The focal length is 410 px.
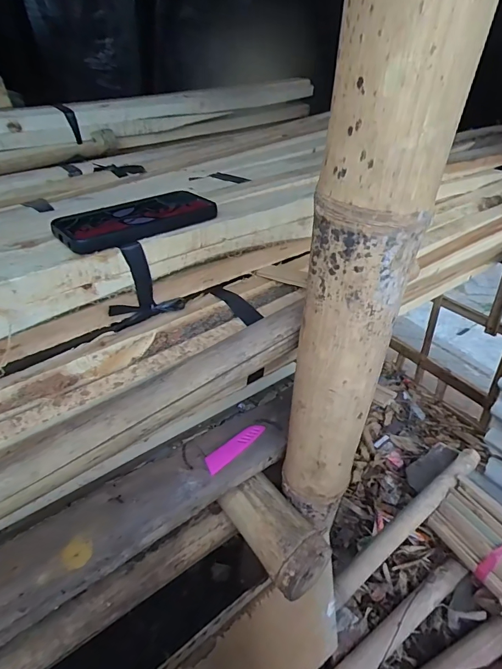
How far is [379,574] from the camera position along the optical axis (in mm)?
918

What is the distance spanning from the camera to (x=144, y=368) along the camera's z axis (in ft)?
1.348

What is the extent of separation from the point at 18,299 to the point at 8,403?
0.094m

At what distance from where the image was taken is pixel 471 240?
67.9 cm

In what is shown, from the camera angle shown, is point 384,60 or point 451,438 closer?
point 384,60

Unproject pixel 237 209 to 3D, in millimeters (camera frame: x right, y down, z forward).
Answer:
(-16, -151, 494)

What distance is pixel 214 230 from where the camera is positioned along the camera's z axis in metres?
0.460

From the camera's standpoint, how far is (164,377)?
15.09 inches

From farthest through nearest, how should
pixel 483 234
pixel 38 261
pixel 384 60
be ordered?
pixel 483 234 > pixel 38 261 > pixel 384 60

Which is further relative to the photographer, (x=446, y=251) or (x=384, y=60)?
(x=446, y=251)

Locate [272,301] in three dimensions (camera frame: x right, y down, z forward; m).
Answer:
(0.027, -0.041, 0.504)

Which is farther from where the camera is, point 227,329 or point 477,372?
point 477,372

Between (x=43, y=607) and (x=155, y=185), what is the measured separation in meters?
0.549

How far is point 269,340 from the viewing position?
0.414m

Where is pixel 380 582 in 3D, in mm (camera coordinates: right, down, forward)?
(288, 551, 907)

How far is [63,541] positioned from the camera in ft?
1.431

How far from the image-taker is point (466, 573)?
916mm

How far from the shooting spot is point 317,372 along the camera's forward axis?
39.2 centimetres

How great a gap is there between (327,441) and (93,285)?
0.293m

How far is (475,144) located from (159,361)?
835 millimetres

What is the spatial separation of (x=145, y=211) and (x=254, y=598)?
1.660 ft

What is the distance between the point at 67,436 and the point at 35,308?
0.406 feet

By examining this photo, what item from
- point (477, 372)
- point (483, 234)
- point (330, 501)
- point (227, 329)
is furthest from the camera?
point (477, 372)
